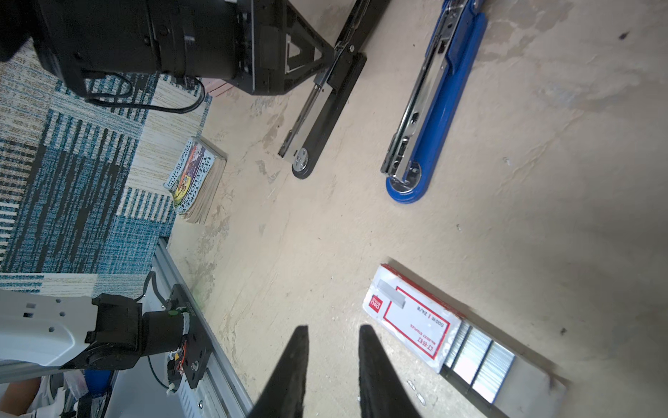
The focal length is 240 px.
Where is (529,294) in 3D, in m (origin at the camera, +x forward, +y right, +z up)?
(0.147, 0.119, -0.049)

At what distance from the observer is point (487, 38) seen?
0.624 feet

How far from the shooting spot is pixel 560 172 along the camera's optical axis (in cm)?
14.8

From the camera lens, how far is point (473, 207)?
0.577 ft

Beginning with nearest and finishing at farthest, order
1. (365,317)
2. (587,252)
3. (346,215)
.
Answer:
1. (587,252)
2. (365,317)
3. (346,215)

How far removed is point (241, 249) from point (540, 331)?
13.69 inches

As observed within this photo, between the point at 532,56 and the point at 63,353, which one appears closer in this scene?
the point at 532,56

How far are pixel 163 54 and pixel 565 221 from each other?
0.274m

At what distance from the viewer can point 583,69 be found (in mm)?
149

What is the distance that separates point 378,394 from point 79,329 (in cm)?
41.7

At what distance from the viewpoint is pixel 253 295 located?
0.329 m

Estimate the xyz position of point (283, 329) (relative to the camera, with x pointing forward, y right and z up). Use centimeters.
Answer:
(28.0, -5.8, -12.9)

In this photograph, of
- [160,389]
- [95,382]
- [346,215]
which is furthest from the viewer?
[95,382]

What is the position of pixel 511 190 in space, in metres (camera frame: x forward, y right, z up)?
(0.162, 0.120, 0.012)

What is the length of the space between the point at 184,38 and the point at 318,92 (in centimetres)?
14.0

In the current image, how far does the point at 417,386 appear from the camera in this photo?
17.8 cm

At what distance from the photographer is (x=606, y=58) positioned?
143 mm

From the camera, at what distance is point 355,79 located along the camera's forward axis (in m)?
0.277

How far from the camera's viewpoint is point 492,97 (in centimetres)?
18.0

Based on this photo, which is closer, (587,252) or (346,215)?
(587,252)

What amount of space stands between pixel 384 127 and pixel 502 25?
113 millimetres

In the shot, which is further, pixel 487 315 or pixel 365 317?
pixel 365 317

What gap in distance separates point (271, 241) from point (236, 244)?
0.300 feet
